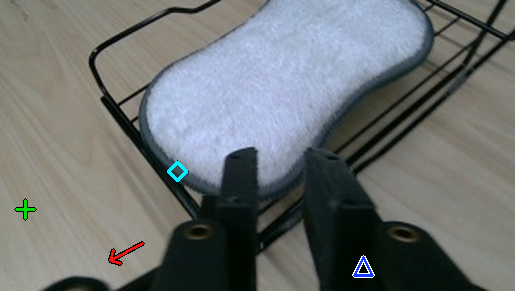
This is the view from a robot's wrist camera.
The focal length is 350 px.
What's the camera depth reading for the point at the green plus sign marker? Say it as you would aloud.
Twenty centimetres.

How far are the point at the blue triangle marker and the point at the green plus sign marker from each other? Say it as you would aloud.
Twenty-one centimetres.

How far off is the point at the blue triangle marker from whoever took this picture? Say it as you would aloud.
Seven centimetres.

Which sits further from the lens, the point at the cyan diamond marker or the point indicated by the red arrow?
The point indicated by the red arrow.

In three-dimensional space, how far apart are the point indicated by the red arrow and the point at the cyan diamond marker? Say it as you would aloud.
Seven centimetres.

